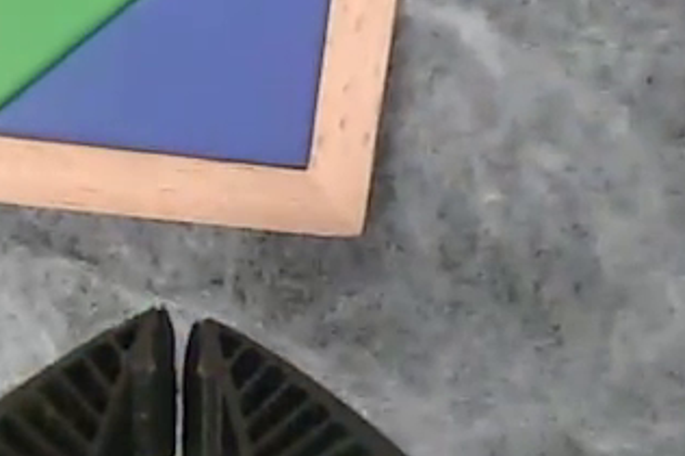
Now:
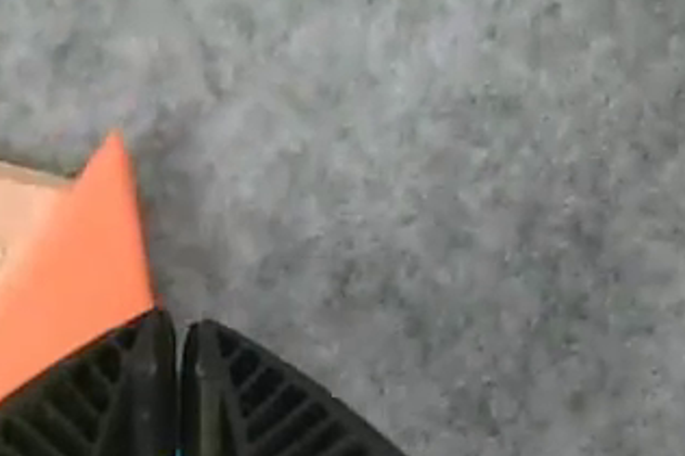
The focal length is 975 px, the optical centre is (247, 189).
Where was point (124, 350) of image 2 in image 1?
on the gripper
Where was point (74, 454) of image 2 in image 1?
on the gripper
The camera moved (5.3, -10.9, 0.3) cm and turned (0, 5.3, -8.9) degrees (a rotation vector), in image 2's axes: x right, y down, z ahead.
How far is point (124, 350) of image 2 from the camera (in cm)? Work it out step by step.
Same point in image 1: it moves with the camera, so can't triangulate
Depth ≈ 12.6 cm
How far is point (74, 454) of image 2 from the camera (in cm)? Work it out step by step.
Same point in image 1: it moves with the camera, so can't triangulate
Depth ≈ 10.7 cm
